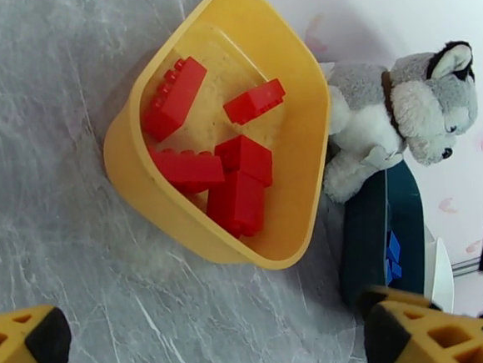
- how far forward along the approach axis is the plush dog relative to the finger tips
- Approx. 8.7 inches.
- Work out how much the end effector should move sideways and vertically to point at the yellow container @ (234, 33).
- 0.6 inches to the right and 1.3 inches up in the end effector's frame.
- Compute the distance from the fingertips to the blue brick @ (394, 247).
- The gap is 17.0 inches.
- side-to-side offset of the plush dog from fingertips
- 7.3 inches to the right, roughly.
- What's the along-axis gap between the gripper tips and the yellow container @ (234, 33)?
- Looks like 12.5 inches.
